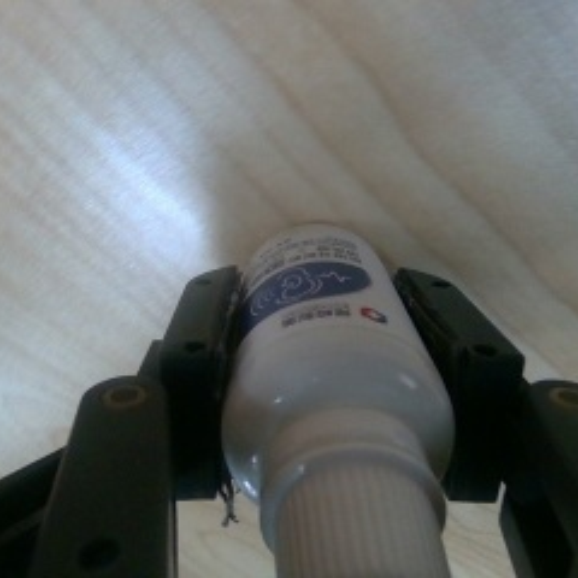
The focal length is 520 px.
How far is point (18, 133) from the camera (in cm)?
10.2
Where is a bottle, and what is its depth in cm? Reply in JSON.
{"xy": [338, 410], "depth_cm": 6.5}
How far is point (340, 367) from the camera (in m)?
0.066
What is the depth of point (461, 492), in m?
0.079
